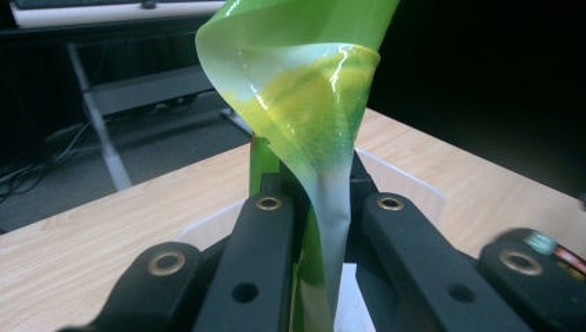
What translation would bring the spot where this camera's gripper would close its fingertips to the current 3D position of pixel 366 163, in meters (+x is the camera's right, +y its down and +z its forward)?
(0.080, 0.002, 0.236)

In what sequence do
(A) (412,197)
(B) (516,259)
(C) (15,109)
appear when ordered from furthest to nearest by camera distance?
(C) (15,109)
(A) (412,197)
(B) (516,259)

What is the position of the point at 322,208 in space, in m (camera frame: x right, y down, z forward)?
(0.008, 0.011, 0.082)

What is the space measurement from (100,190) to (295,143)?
62.37 inches

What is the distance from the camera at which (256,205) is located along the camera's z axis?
78 mm

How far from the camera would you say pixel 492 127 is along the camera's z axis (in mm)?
876

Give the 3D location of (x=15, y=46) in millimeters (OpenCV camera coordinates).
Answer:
(-713, -308, 768)

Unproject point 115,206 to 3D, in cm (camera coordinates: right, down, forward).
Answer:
(-23.5, 5.4, 39.5)

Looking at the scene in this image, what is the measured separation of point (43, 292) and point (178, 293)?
1.135 ft

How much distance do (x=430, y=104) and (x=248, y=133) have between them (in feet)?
3.677

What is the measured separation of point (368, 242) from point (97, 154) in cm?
187.5

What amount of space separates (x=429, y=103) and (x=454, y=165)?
66.8 cm

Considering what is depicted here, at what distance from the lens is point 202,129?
1909 mm

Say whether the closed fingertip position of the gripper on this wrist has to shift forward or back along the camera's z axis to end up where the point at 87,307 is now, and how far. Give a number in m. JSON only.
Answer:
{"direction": "forward", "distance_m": 0.175}

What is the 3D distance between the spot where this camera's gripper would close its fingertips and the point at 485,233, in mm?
373

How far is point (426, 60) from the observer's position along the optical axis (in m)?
1.070

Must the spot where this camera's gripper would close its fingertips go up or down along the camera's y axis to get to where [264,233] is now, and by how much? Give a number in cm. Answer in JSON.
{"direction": "down", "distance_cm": 2.0}

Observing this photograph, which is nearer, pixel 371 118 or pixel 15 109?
pixel 371 118

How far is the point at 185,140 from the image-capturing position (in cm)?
178.6

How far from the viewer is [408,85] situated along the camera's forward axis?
116.8 centimetres

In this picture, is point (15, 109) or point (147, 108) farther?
point (147, 108)

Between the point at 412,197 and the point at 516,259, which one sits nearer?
the point at 516,259

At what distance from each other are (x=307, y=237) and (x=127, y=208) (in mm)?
381

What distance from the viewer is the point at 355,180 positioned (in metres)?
0.088

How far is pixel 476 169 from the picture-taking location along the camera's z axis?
1.622 ft

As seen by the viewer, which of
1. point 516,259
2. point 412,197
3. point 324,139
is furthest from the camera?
point 412,197

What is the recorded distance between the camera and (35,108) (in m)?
1.582
